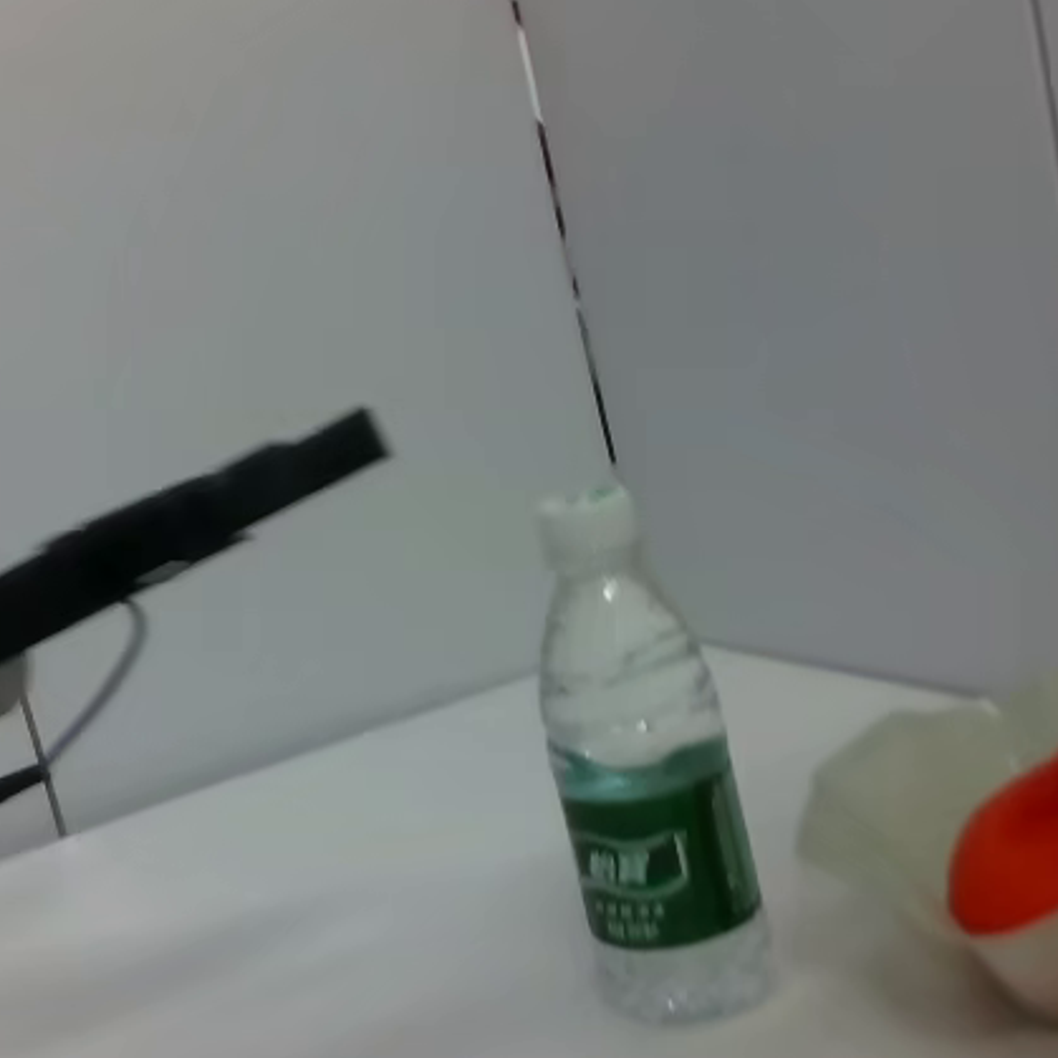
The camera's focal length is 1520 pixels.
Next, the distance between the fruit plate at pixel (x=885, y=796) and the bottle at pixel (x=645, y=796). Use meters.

0.113

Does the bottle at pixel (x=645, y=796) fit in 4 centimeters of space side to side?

No.

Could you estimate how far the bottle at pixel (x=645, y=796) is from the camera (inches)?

19.5

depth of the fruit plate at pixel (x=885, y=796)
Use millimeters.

556

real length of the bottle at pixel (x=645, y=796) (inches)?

7.1

